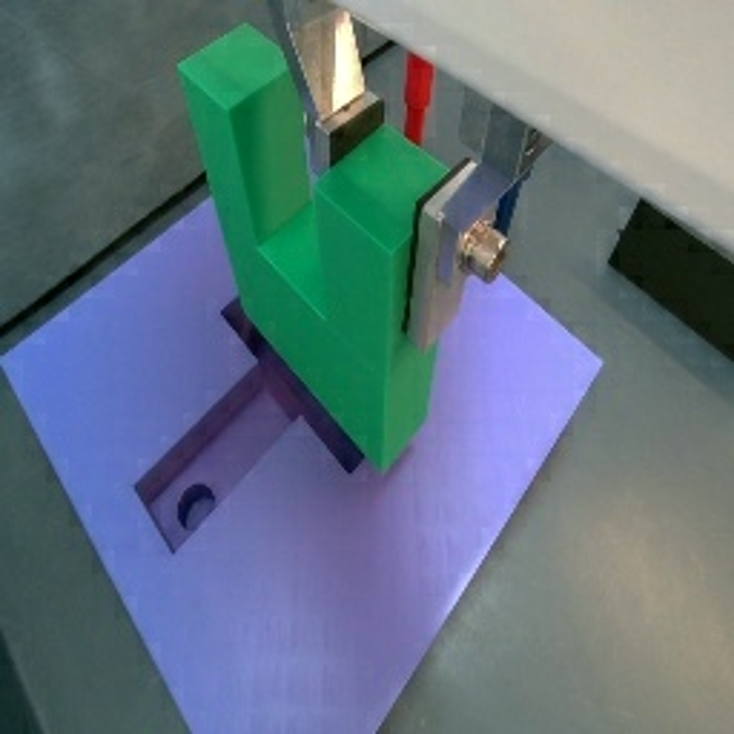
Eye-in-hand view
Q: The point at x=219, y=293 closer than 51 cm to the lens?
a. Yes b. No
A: a. Yes
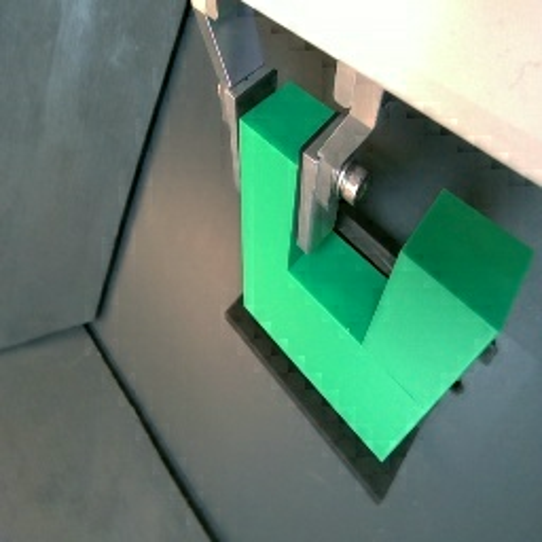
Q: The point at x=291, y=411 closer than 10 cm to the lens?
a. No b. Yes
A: a. No
